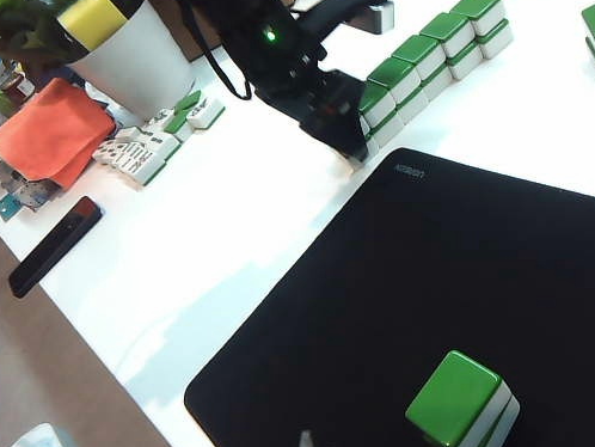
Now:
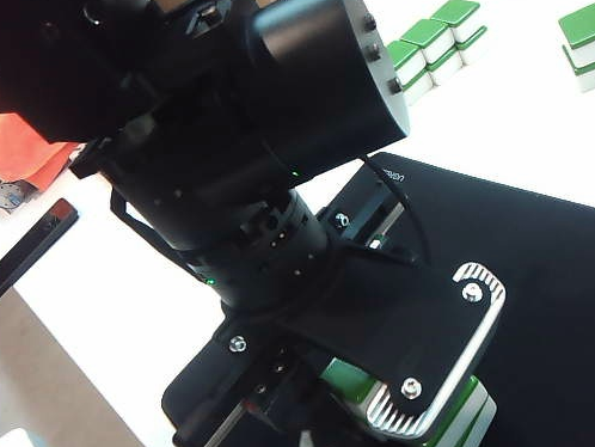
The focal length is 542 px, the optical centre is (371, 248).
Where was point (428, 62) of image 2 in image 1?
[448, 56]
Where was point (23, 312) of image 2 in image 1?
[48, 310]
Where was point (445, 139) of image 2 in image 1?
[465, 134]
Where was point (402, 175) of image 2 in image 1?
[421, 171]
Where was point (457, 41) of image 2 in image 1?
[477, 34]
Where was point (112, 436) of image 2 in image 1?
[135, 431]
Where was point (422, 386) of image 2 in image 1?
moved
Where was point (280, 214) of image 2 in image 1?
moved
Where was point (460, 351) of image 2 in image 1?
moved
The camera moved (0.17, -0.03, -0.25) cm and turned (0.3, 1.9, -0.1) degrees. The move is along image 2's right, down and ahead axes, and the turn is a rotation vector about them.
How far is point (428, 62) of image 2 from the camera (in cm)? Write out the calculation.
Match in image 1: (448, 56)
Lens distortion: small
With the camera's turn undone = (448, 56) rotated by (-0.3, -1.9, 0.1) degrees = (430, 60)
Disparity in x = 430 - 428 = 2 px, too small to triangulate
Estimated depth: about 51.5 cm
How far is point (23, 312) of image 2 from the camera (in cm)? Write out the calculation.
Match in image 1: (48, 310)
Lens distortion: small
With the camera's turn undone = (48, 310) rotated by (-0.3, -1.9, 0.1) degrees = (23, 314)
Disparity in y = 314 - 312 = 2 px, too small to triangulate
Estimated depth: about 227.3 cm
